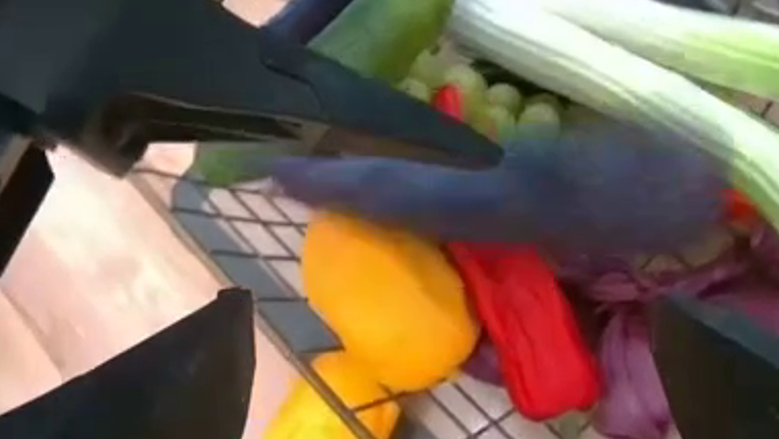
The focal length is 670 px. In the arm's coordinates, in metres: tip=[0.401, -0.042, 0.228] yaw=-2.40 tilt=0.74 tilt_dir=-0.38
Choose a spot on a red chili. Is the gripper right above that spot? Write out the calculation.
Red chili: at (529, 331)
Spot straight below the gripper: (571, 363)
Gap right in the image ≈ -0.013 m
Gap up in the image ≈ 0.011 m
Image right, in the arm's axes = (cos(yaw), sin(yaw)) = (cos(-2.40), sin(-2.40)) = (-0.737, -0.675)
Image up, in the arm's axes = (-sin(yaw), cos(yaw)) = (0.675, -0.737)
Move = gap right × image right + gap up × image up = -0.013 × (-0.737, -0.675) + 0.011 × (0.675, -0.737) = (0.017, 0.001) m
Target = tip + move = (0.401, -0.042) + (0.017, 0.001) = (0.418, -0.041) m
Length of the move = √(0.017² + 0.001²) = 0.017 m
Lined up (within 0.02 m)? 0.017 < 0.02, so yes
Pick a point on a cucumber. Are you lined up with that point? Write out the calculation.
Cucumber: at (388, 13)
Spot straight below the gripper: (571, 363)
Gap right in the image ≈ -0.054 m
Gap up in the image ≈ 0.126 m
Image right, in the arm's axes = (cos(yaw), sin(yaw)) = (cos(-2.40), sin(-2.40)) = (-0.737, -0.675)
Image up, in the arm's axes = (-sin(yaw), cos(yaw)) = (0.675, -0.737)
Move = gap right × image right + gap up × image up = -0.054 × (-0.737, -0.675) + 0.126 × (0.675, -0.737) = (0.125, -0.056) m
Target = tip + move = (0.401, -0.042) + (0.125, -0.056) = (0.526, -0.098) m
Length of the move = √(0.125² + (-0.056)²) = 0.137 m
Lined up (within 0.02 m)? 0.137 ≥ 0.02, so no
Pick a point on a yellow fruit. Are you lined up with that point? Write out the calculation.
Yellow fruit: at (388, 300)
Spot straight below the gripper: (571, 363)
Gap right in the image ≈ -0.059 m
Gap up in the image ≈ 0.021 m
Image right, in the arm's axes = (cos(yaw), sin(yaw)) = (cos(-2.40), sin(-2.40)) = (-0.737, -0.675)
Image up, in the arm's axes = (-sin(yaw), cos(yaw)) = (0.675, -0.737)
Move = gap right × image right + gap up × image up = -0.059 × (-0.737, -0.675) + 0.021 × (0.675, -0.737) = (0.058, 0.024) m
Target = tip + move = (0.401, -0.042) + (0.058, 0.024) = (0.459, -0.018) m
Length of the move = √(0.058² + 0.024²) = 0.063 m
Lined up (within 0.02 m)? 0.063 ≥ 0.02, so no
